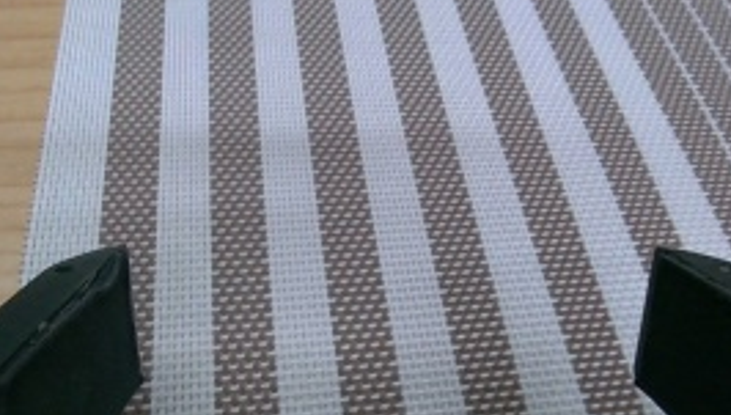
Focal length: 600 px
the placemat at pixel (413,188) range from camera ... 135 mm
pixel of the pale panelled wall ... not visible
